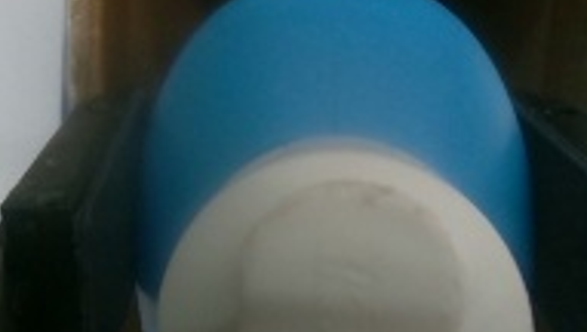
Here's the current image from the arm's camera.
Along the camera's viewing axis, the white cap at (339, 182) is 2.6 in out.
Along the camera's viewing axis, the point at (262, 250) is 2.6 in out.
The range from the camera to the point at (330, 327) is 2.5 in.
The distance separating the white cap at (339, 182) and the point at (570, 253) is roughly 1.4 in.
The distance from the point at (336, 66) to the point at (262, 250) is 1.1 in.
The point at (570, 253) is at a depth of 3.3 in.
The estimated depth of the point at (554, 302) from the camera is 3.5 in.
